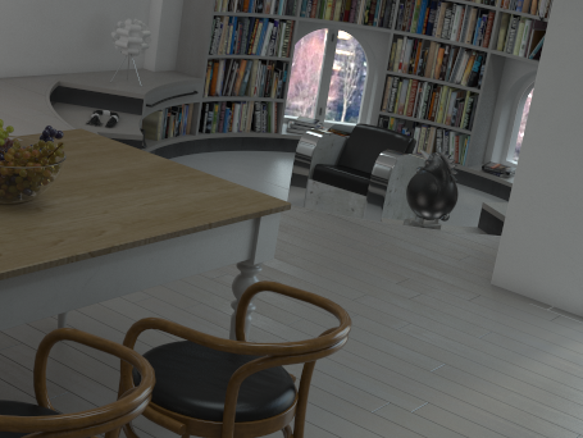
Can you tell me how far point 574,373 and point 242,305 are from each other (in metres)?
2.03

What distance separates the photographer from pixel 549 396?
4.60 metres

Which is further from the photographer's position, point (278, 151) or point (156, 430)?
point (278, 151)

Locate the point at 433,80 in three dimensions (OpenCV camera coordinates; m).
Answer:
(1.32, -1.29, 10.61)

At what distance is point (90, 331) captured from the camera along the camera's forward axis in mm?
4513

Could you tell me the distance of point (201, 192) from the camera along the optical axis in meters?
3.76

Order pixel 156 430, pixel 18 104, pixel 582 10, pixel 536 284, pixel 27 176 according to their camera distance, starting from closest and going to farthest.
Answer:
pixel 27 176 → pixel 156 430 → pixel 582 10 → pixel 536 284 → pixel 18 104

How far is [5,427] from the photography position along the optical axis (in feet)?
7.50

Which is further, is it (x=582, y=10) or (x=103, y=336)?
(x=582, y=10)

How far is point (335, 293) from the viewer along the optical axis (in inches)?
211

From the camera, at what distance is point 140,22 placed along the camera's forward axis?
9166 mm

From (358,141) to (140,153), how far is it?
16.6ft

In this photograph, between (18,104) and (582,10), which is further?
(18,104)

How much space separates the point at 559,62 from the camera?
17.9 ft

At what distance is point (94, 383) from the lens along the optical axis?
13.4 feet

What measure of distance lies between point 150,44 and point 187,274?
22.1 ft

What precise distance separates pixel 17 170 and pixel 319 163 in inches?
228

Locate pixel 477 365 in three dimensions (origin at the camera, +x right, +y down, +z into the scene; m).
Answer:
(0.78, 0.62, 4.78)

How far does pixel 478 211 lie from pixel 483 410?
558 cm

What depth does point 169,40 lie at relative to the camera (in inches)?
396

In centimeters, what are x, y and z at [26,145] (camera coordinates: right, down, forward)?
(-82, -23, 348)

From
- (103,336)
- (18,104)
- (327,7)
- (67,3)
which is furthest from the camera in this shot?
(327,7)

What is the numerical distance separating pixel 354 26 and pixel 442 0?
0.85 metres
